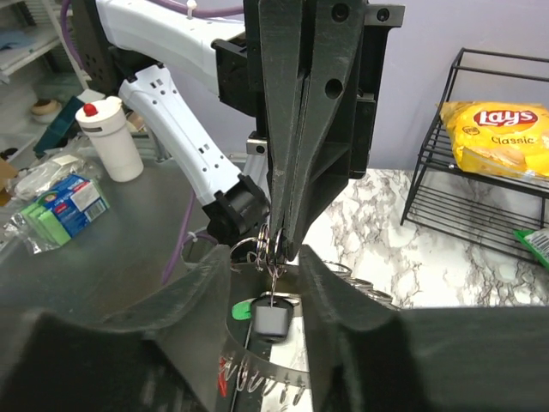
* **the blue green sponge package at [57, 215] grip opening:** 3.6 inches
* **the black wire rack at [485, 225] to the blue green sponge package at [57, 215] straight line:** 30.2 inches
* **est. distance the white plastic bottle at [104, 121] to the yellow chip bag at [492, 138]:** 26.3 inches
